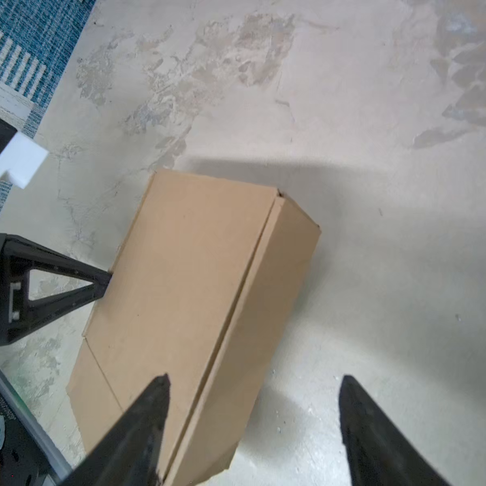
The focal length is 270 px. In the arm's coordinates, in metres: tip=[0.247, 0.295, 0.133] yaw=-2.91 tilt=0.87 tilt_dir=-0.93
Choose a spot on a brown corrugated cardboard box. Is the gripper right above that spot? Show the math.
Brown corrugated cardboard box: pixel (193, 309)
Going straight down, the gripper lands at: (319, 363)
Gap right in the image: about -0.057 m
Gap up in the image: about 0.032 m
Image right, in the arm's axes = (cos(yaw), sin(yaw)) = (cos(-2.91), sin(-2.91)) = (-0.973, -0.230)
Image up, in the arm's axes = (-sin(yaw), cos(yaw)) = (0.230, -0.973)
Move = gap right * image right + gap up * image up = -0.057 * (-0.973, -0.230) + 0.032 * (0.230, -0.973) = (0.063, -0.018) m
Target = tip + move = (0.247, 0.295) + (0.063, -0.018) = (0.310, 0.277) m
Length of the move = sqrt(0.063^2 + (-0.018)^2) = 0.066 m
Lined up (within 0.02 m)? 0.066 >= 0.02, so no
